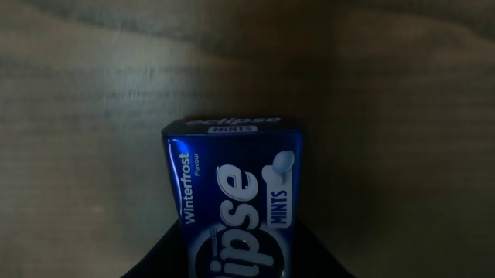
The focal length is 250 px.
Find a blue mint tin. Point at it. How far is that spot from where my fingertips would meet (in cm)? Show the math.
Where the fingertips would meet: at (246, 219), depth ≈ 9.9 cm
Blue mint tin: at (234, 155), depth ≈ 6.9 cm
Forward = object depth - fingertip depth = 6.9 - 9.9 = -3.0 cm
Right of the fingertips ≈ -0.3 cm
Down from the fingertips ≈ -2.7 cm
Straight-line distance = √(forward² + right² + down²) = √((-3.0)² + (-0.3)² + (-2.7)²) = 4.0 cm
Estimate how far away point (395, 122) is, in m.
0.088
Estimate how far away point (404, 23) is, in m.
0.080
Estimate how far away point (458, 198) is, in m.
0.097
